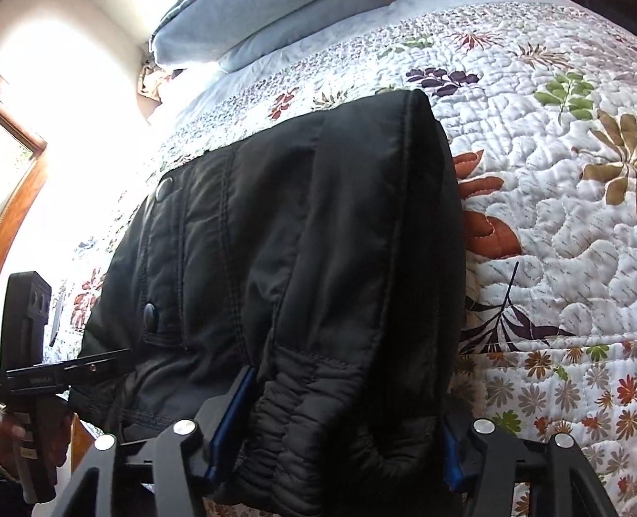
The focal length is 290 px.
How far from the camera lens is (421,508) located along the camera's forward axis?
0.072m

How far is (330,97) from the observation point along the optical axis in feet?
1.087

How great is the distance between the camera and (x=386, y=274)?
0.081 metres

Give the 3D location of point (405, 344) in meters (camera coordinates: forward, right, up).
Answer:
(0.080, 0.026, -0.025)

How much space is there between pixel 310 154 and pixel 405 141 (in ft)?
0.115

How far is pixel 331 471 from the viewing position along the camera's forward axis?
0.069 m

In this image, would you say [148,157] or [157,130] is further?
[157,130]

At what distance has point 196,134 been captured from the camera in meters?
0.609

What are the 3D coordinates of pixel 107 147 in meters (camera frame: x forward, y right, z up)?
(1.391, -1.321, 0.741)

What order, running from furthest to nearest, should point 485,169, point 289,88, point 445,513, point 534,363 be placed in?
point 289,88 > point 485,169 > point 534,363 > point 445,513

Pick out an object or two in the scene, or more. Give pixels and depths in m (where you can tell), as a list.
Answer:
- pants [285, 254]: 0.103 m
- blue-grey pillow [257, 12]
- quilt [572, 207]: 0.115 m

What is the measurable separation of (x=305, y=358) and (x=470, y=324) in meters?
0.085

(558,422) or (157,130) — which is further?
(157,130)

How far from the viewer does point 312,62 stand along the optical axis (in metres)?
0.497

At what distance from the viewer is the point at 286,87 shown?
480 millimetres

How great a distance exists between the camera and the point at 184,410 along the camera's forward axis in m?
0.126

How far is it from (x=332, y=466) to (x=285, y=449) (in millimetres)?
15

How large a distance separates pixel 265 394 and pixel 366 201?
0.222 ft
